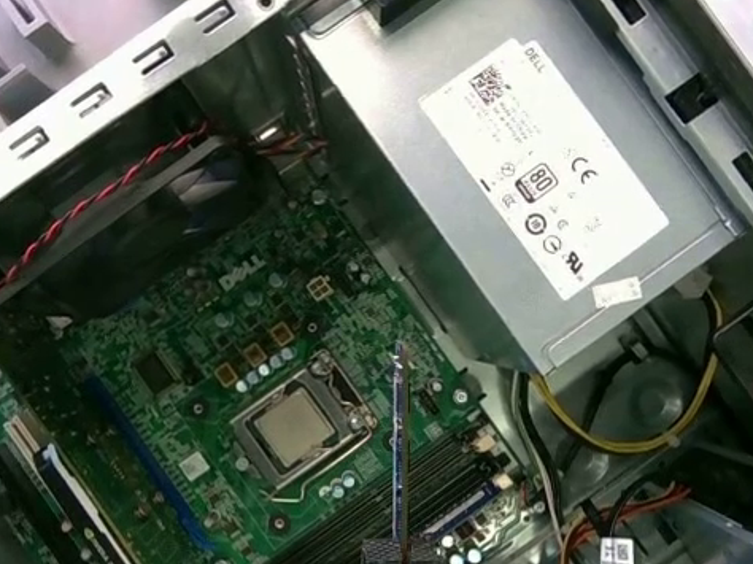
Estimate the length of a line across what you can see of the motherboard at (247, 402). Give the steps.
True span ≈ 24.4 cm
Edges: (12, 526), (416, 315)
Apparent span = sqrt((416 - 12)^2 + (526 - 315)^2) = 456 px
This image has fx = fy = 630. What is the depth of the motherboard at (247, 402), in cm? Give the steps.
Depth = focal length * true span / apparent span = 630 * 24.4 / 456 = 33.7 cm
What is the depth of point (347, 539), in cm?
33.3
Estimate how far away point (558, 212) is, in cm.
19.9
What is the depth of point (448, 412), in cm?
33.9
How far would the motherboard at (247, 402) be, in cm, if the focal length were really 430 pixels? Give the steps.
Depth = focal length * true span / apparent span = 430 * 24.4 / 456 = 23.0 cm
